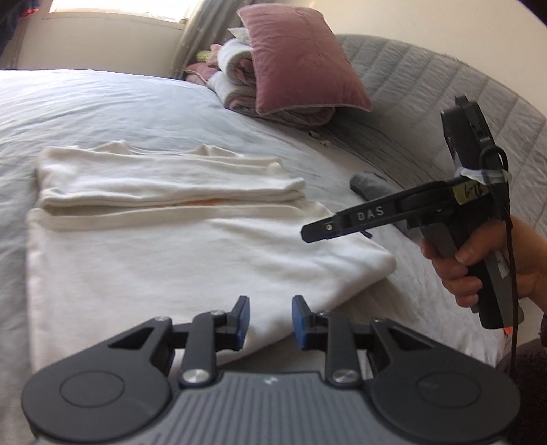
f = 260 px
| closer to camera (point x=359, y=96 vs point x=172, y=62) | point x=359, y=96 |
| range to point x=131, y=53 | 158 cm |
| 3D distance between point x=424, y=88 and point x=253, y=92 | 72 cm |
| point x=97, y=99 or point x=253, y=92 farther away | point x=253, y=92 |
